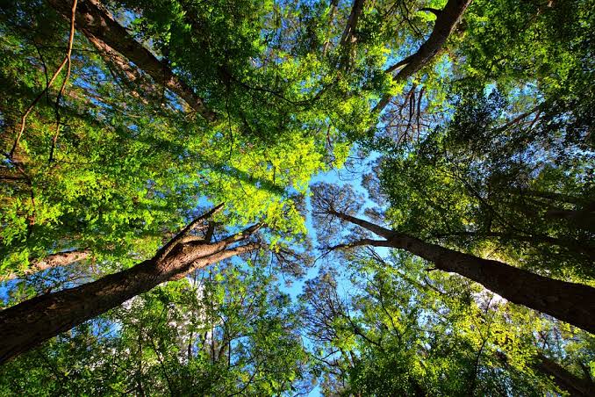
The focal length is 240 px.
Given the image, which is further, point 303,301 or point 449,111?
point 303,301

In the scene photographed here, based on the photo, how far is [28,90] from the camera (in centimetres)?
514

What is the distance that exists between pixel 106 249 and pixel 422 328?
10621mm

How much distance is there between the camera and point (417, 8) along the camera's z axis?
923cm

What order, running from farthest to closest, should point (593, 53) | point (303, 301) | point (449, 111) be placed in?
1. point (303, 301)
2. point (449, 111)
3. point (593, 53)

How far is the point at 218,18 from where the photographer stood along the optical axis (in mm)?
4402

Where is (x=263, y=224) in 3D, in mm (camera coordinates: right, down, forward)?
(-1295, 992, 9227)

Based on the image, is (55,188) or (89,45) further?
(89,45)

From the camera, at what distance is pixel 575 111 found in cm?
444

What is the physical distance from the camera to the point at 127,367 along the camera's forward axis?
5500 mm

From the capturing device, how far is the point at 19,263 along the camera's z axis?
215 inches

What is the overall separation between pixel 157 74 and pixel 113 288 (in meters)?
4.52

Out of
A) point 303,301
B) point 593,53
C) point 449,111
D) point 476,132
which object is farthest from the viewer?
point 303,301

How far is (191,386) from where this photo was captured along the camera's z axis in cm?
563

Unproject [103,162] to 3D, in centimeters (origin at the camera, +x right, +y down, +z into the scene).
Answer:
(-457, -86, 569)

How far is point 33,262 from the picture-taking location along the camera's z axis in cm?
614

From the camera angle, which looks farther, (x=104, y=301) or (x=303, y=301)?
(x=303, y=301)

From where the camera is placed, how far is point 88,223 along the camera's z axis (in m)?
6.28

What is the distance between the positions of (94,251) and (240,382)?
220 inches

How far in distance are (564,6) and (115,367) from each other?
475 inches

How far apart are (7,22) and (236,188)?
18.8 ft

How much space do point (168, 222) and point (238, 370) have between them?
5293mm

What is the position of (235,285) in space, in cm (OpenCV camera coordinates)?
(-248, 350, 966)
